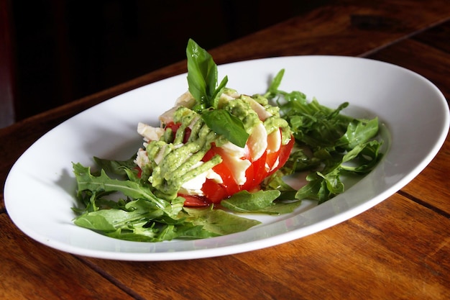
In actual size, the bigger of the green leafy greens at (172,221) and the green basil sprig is the green leafy greens.
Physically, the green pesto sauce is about 9 cm in length.
